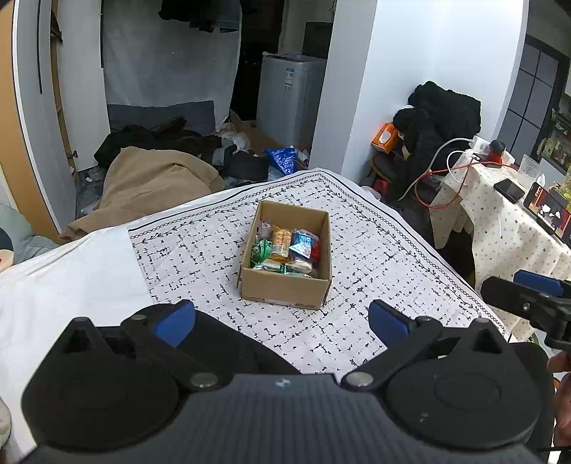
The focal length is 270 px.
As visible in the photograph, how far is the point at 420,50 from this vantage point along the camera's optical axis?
37.23 inches

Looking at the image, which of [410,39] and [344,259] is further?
[410,39]

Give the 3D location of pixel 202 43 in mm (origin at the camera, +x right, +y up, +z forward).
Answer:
(-593, 1445, 1522)

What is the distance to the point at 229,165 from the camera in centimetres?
163.2

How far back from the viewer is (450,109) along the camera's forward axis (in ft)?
3.076

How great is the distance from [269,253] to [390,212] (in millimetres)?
424

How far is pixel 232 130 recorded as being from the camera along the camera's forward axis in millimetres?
2068

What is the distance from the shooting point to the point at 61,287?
0.431 meters

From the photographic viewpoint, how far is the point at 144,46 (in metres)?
1.283

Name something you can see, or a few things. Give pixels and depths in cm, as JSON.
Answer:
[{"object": "cardboard box", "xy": [285, 283], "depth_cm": 44.5}, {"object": "snack packets", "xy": [283, 251], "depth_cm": 53.2}, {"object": "patterned cloth", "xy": [374, 250], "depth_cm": 64.0}]

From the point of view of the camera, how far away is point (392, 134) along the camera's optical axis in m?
1.142

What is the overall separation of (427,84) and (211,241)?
127.4 cm

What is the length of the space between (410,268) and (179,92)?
197.4cm

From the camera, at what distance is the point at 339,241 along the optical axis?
647 mm

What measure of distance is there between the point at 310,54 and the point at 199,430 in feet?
7.066

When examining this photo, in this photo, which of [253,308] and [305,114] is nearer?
[253,308]

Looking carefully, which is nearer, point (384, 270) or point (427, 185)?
point (384, 270)

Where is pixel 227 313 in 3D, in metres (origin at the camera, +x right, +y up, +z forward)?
(-0.101, -0.139, 0.463)
